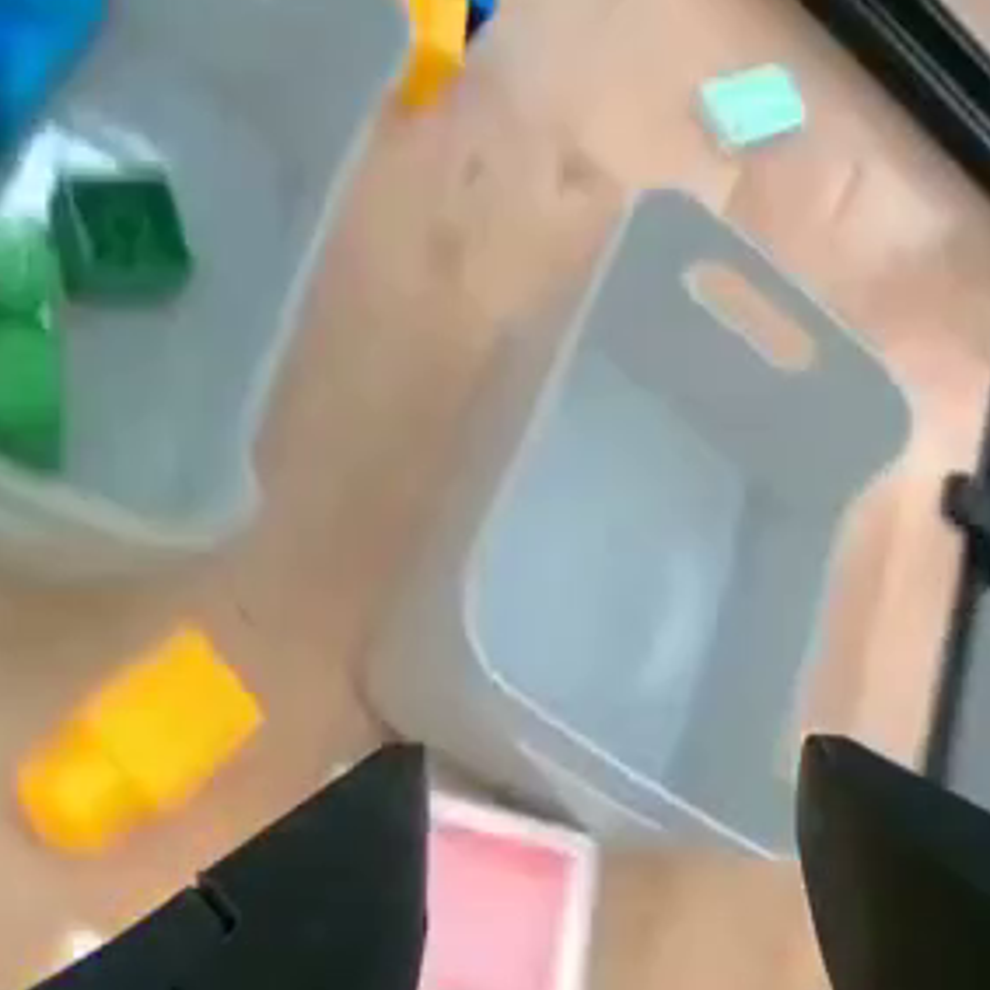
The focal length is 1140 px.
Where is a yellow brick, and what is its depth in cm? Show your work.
Pixel: (138, 739)
Edge pixels: (37, 834), (234, 666)
Apparent size = √((234 − 37)² + (834 − 666)²) = 259 px
Actual size ≈ 6.2 cm
Distance from the camera = focal length × actual size / apparent size = 1140 × 6.2 / 259 = 27.3 cm
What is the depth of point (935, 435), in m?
0.556
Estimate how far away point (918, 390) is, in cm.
55.8
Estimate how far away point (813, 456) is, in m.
0.434
